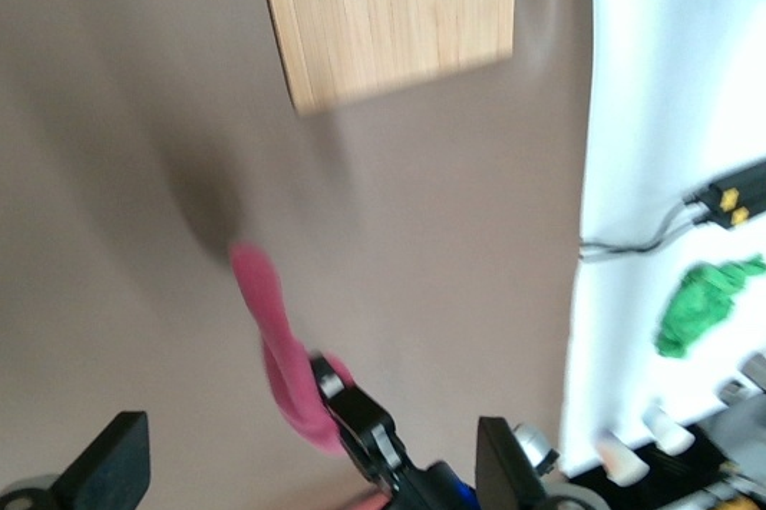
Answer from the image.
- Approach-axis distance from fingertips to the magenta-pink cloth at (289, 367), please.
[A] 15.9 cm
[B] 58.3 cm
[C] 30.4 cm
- C
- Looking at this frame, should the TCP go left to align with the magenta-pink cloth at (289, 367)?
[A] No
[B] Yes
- B
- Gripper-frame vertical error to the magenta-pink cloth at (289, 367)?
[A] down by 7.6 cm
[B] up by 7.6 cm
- A
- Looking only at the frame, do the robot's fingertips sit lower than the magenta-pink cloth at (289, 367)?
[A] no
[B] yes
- B
